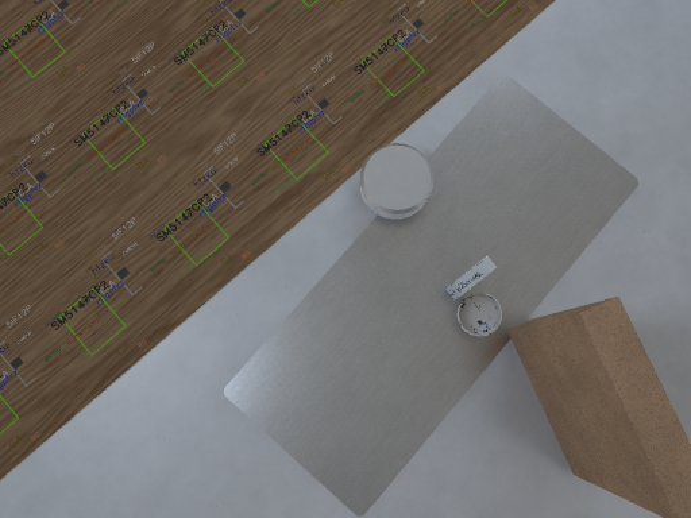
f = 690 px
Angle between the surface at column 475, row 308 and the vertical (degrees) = 90
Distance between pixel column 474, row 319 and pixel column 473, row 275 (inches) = 2.9
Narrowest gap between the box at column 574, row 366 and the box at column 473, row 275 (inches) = 2.5
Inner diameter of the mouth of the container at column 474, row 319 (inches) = 1.9
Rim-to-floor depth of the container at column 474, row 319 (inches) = 0.7
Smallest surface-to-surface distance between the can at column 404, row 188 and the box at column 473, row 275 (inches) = 3.6
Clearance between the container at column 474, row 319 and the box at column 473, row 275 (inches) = 0.2
